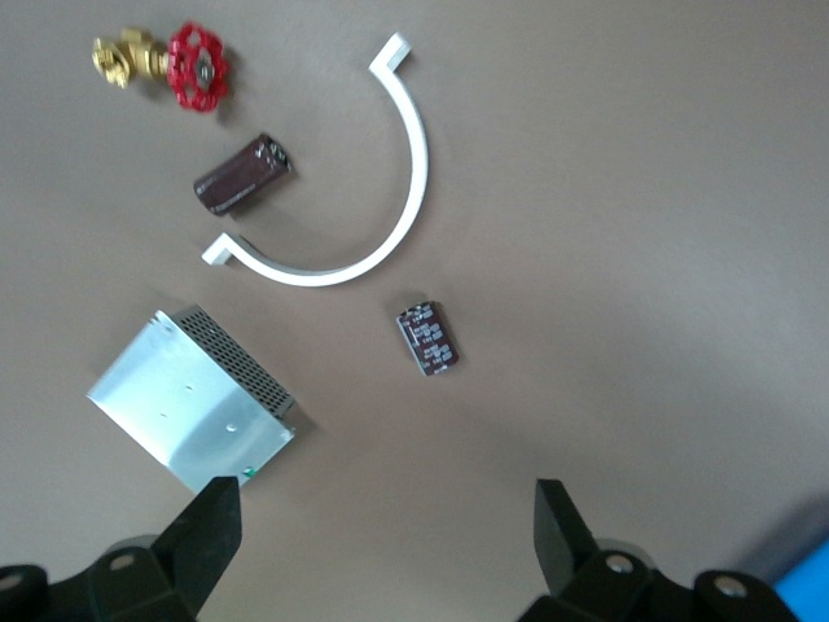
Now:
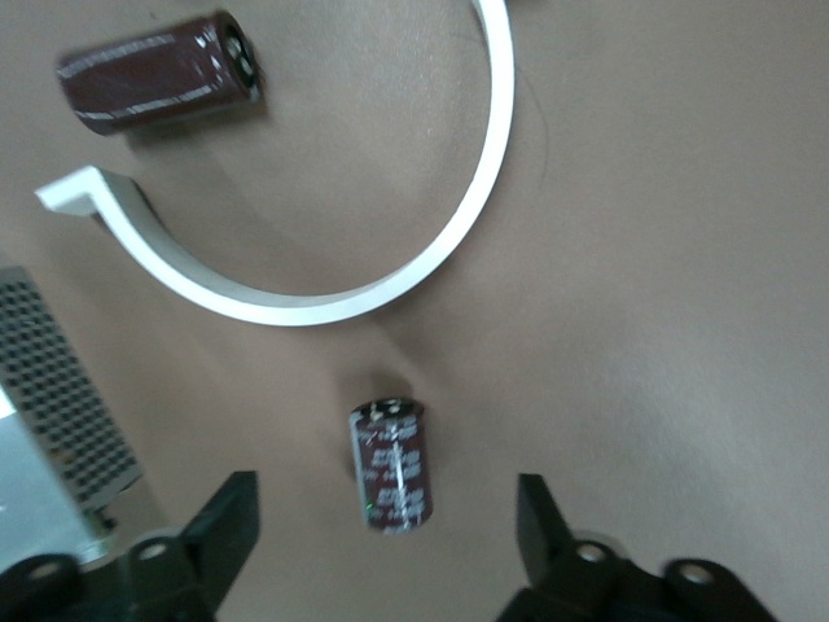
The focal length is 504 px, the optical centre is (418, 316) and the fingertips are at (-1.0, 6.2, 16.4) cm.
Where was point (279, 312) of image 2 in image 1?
[338, 275]
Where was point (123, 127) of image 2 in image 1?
[230, 209]
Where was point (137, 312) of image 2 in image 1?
[263, 307]
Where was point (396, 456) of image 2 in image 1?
[426, 328]
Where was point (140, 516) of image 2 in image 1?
[301, 422]
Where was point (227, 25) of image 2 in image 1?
[267, 138]
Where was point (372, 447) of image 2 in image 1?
[411, 328]
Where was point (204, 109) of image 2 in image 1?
[267, 185]
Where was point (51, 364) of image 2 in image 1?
[229, 350]
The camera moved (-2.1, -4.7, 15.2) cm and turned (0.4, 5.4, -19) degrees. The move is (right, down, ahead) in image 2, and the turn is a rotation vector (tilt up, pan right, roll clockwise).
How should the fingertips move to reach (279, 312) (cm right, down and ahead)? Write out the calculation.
In image 1: (338, 275)
Lens distortion: small
With the camera's turn undone = (338, 275) rotated by (-0.4, -5.4, 19) degrees = (307, 246)
Parallax in y = 246 − 312 = -66 px
Pixels from centre = 246 − 316 = -70 px
Depth = (focal length × move down − pixels from centre × move ahead) / parallax = (504 × (-4.7) − (-70) × 15.2) / (-66) = (-2368.8 − (-1064)) / (-66) = -1304.8 / (-66) = 19.8 cm
Right of the camera = (x − centre x) × depth / focal length = (279 − 418) × 19.8 / 504 = -5.5 cm
Down from the camera = (y − centre y) × depth / focal length = (312 − 316) × 19.8 / 504 = -0.2 cm
From the fingertips = (right, down, depth) − fingertips = (-5.5, -0.2, 19.8) − (-1.0, 6.2, 16.4) = (-4.5, -6.4, 3.4) cm
Would the fingertips close on that exact spot? no
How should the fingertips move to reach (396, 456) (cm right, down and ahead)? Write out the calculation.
In image 1: (426, 328)
Lens distortion: small
With the camera's turn undone = (426, 328) rotated by (-0.4, -5.4, 19) degrees = (374, 326)
Parallax in y = 326 − 456 = -130 px
Pixels from centre = 326 − 316 = 10 px
Depth = (focal length × move down − pixels from centre × move ahead) / parallax = (504 × (-4.7) − 10 × 15.2) / (-130) = (-2368.8 − 152) / (-130) = -2520.8 / (-130) = 19.4 cm
Right of the camera = (x − centre x) × depth / focal length = (396 − 418) × 19.4 / 504 = -0.8 cm
Down from the camera = (y − centre y) × depth / focal length = (456 − 316) × 19.4 / 504 = 5.4 cm
From the fingertips = (right, down, depth) − fingertips = (-0.8, 5.4, 19.4) − (-1.0, 6.2, 16.4) = (0.2, -0.8, 3.0) cm
Would the fingertips close on that exact spot? no
